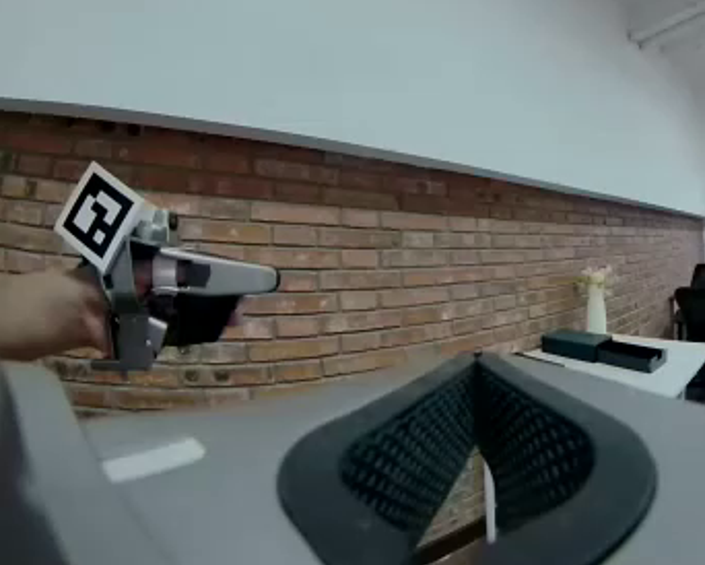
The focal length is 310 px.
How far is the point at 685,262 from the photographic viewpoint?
1665 millimetres

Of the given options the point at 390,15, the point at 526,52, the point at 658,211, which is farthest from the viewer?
the point at 658,211

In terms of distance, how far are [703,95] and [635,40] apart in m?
1.511

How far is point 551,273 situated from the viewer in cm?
115.5

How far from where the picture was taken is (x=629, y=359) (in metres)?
0.738

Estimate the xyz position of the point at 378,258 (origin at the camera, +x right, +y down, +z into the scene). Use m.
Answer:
(0.073, -0.068, 0.944)

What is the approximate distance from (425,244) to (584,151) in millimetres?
880

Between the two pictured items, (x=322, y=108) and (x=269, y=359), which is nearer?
(x=322, y=108)

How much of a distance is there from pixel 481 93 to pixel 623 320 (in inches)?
59.36

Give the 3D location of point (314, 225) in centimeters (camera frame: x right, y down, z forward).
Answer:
(-10.8, -15.1, 89.0)

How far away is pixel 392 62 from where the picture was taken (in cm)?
77.2

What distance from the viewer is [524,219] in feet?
3.610

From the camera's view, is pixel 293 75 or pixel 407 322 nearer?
pixel 293 75

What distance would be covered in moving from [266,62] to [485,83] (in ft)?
2.324

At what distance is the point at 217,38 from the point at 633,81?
2.309 m

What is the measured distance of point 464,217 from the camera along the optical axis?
3.341ft

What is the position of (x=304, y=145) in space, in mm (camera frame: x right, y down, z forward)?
(-143, -347, 804)

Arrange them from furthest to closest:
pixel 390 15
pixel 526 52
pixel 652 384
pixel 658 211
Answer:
pixel 658 211 > pixel 526 52 > pixel 390 15 > pixel 652 384

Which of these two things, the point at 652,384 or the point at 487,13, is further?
the point at 487,13

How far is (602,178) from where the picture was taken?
1064 mm

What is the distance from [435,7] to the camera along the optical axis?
0.788m

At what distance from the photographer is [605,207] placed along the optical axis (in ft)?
4.152

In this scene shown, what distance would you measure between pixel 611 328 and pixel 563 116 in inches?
46.26
